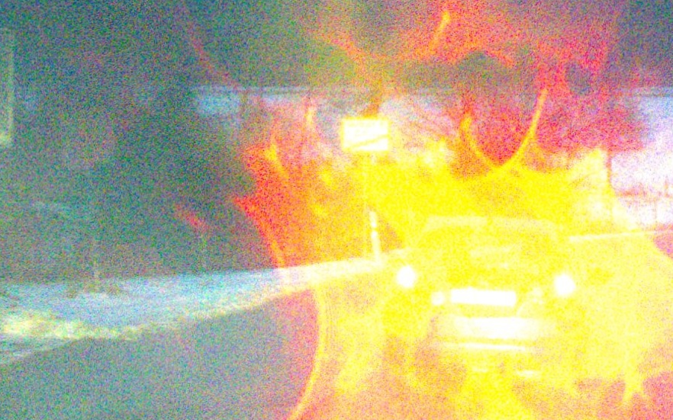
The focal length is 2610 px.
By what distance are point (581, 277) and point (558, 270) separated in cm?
19

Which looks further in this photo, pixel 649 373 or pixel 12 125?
pixel 12 125

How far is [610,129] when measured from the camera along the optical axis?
7436cm

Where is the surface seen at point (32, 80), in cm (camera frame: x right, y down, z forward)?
(-322, -137, 2784)

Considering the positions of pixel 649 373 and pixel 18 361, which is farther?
pixel 18 361

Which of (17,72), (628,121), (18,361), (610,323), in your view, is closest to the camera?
(610,323)

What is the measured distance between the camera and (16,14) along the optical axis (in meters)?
27.8

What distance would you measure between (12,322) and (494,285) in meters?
7.91

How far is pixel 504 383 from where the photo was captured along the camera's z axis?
20585 mm

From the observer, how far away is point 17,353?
24.9m

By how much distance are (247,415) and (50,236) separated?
137 ft

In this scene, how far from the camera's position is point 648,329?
67.6ft

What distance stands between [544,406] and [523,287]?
37.5 inches

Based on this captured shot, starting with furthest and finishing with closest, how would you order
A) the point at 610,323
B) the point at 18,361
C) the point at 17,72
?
the point at 17,72 > the point at 18,361 > the point at 610,323

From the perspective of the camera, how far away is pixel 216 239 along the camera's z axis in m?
61.8

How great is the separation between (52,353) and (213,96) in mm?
24444

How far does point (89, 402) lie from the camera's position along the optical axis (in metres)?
19.3

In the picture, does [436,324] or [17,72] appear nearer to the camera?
[436,324]

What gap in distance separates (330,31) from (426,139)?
2.69 metres

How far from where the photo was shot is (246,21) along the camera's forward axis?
48.8 meters

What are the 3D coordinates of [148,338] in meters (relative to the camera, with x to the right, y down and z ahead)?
(-1.94, 1.32, 27.00)

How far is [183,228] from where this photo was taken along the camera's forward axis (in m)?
61.6

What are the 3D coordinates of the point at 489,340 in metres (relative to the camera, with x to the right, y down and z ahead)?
(1.20, 1.02, 20.52)
